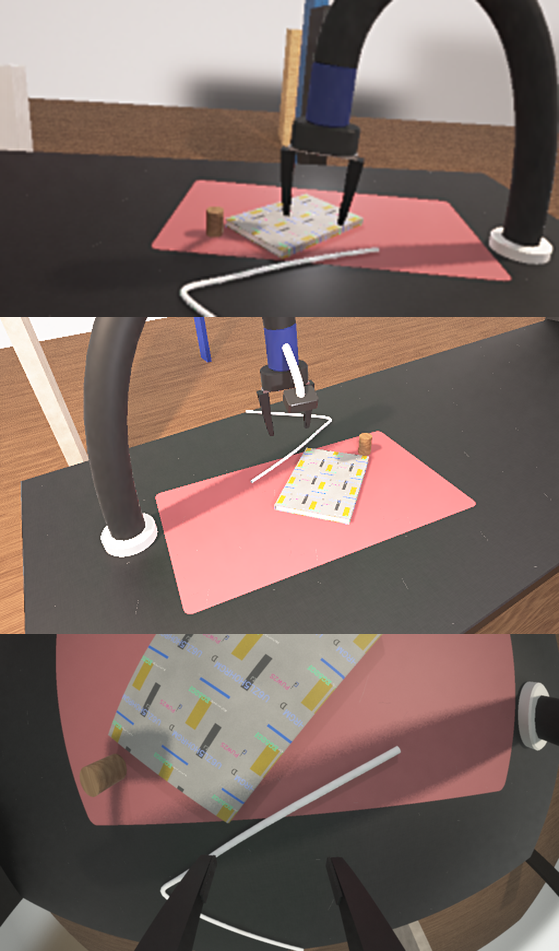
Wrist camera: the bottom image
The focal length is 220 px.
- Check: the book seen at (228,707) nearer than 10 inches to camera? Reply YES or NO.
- YES
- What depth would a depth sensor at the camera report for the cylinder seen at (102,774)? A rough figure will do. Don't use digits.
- five inches
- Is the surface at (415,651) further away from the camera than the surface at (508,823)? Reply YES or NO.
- NO
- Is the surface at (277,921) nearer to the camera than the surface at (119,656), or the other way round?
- the surface at (119,656)
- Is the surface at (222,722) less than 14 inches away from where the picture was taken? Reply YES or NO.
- YES
